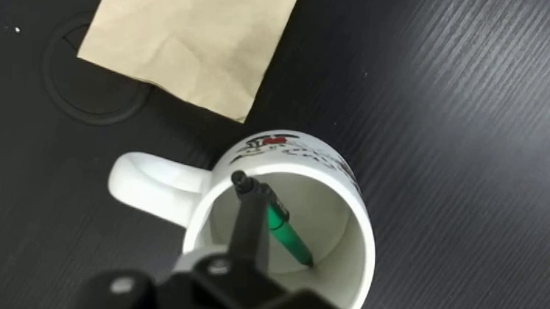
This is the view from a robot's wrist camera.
For the handle @ column 154, row 183, the width is 4.5 cm.
